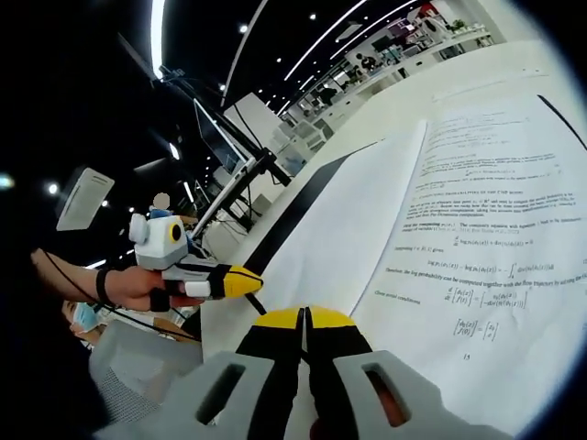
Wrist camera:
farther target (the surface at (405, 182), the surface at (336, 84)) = surface at (336, 84)
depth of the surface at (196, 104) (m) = 0.4
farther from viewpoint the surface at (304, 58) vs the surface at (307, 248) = surface at (304, 58)
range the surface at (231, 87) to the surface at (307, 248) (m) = 5.0
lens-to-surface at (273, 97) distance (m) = 4.6
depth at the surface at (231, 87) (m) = 3.5
